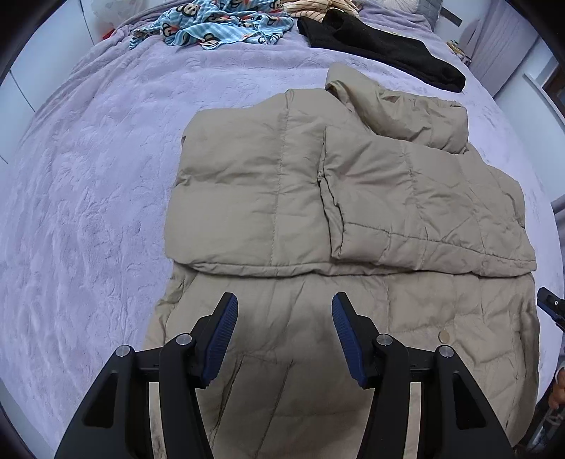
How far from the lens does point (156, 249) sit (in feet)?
0.599

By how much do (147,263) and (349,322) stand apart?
0.596ft

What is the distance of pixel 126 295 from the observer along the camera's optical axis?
16.5 cm

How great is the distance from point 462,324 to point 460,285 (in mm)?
43

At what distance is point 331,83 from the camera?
0.726 ft

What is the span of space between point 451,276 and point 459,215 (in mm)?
66

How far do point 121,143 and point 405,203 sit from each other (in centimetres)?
35.4

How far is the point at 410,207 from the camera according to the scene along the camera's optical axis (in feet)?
0.587

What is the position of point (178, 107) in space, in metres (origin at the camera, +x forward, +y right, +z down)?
(0.240, -0.149, -0.189)

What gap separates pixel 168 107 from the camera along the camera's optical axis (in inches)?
9.42

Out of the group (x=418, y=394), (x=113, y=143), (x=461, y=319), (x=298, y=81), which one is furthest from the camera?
(x=298, y=81)

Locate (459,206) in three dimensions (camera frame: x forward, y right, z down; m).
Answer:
(0.179, 0.190, -0.038)

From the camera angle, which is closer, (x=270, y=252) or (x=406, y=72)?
(x=270, y=252)

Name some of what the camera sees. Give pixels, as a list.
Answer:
- lavender bedspread [88, 211]

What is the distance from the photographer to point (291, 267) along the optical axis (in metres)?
0.161

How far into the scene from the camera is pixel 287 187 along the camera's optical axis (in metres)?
0.179

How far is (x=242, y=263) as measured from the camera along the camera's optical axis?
157mm

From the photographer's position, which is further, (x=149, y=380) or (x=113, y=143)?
(x=113, y=143)
